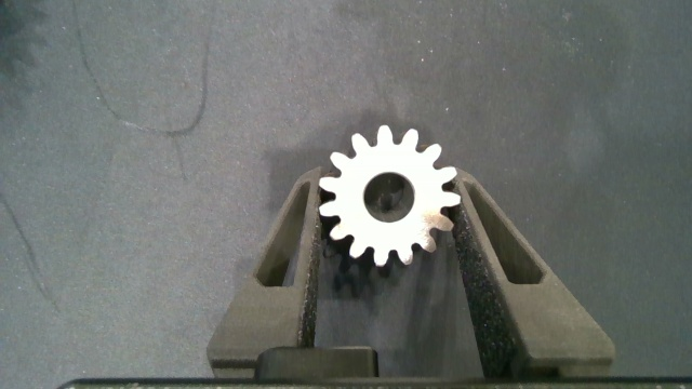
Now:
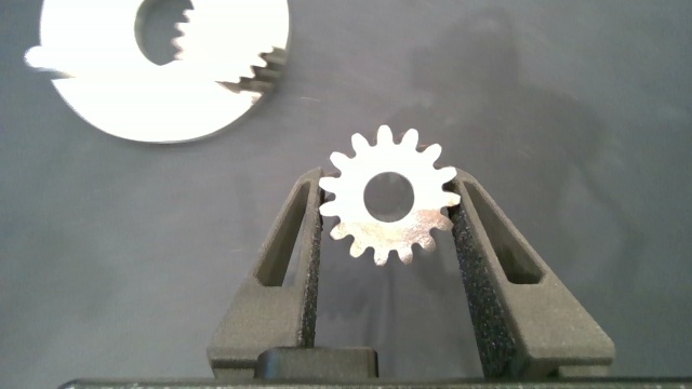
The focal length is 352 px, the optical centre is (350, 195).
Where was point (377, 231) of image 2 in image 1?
moved
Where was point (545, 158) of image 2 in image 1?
[456, 61]
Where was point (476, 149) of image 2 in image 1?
[348, 66]
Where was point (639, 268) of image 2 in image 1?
[610, 204]
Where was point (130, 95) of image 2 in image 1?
out of view
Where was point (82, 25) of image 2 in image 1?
out of view
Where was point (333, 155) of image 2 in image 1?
moved
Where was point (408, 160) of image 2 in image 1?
moved
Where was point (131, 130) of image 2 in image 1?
out of view
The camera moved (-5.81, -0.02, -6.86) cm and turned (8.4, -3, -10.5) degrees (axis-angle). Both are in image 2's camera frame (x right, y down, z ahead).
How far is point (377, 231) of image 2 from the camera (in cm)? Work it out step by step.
In image 1: it moved, so can't triangulate
Depth ~ 10.3 cm
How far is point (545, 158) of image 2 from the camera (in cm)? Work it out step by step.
In image 1: (456, 61)
Lens distortion: small
With the camera's turn undone = (456, 61) rotated by (-8.4, 3, 10.5) degrees = (489, 138)
Parallax in x = 489 - 545 = -56 px
Pixels from centre = 489 - 350 = 139 px
Depth = (focal length * move right - pixels from centre * move ahead) / parallax = (352 * (-5.81) - 139 * (-6.86)) / (-56) = (-2045.12 - (-953.54)) / (-56) = -1091.58 / (-56) = 19.5 cm
